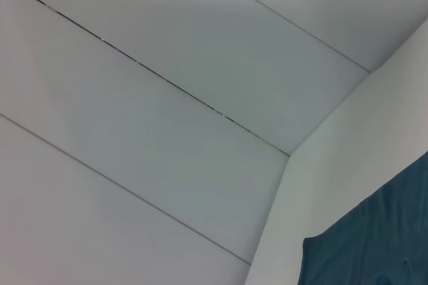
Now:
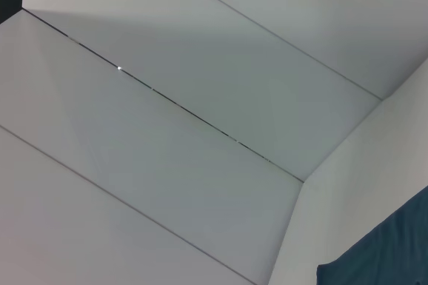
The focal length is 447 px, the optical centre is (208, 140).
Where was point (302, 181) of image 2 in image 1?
[288, 155]
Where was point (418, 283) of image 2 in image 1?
[405, 261]
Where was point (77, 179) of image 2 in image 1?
[57, 154]
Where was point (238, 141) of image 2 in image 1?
[224, 115]
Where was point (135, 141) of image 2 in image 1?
[117, 115]
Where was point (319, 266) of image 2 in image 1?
[305, 239]
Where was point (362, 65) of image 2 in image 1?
[351, 36]
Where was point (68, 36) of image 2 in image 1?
[46, 4]
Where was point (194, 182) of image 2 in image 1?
[179, 157]
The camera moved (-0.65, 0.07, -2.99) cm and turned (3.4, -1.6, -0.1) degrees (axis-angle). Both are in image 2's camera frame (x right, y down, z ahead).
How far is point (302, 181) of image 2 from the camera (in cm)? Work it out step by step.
Same point in image 1: (288, 155)
Lens distortion: small
Corrected for the turn = (288, 155) rotated by (-3.4, 1.6, 0.1) degrees = (301, 182)
Parallax in x = 301 - 302 = -1 px, too small to triangulate
Depth by eye: about 147.5 cm
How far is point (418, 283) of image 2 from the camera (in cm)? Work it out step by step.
Same point in image 1: (405, 261)
Lens distortion: small
Corrected for the turn = (405, 261) rotated by (-3.4, 1.6, 0.1) degrees = (424, 292)
Parallax in y = 292 - 283 = 9 px, too small to triangulate
Depth by eye: about 56.0 cm
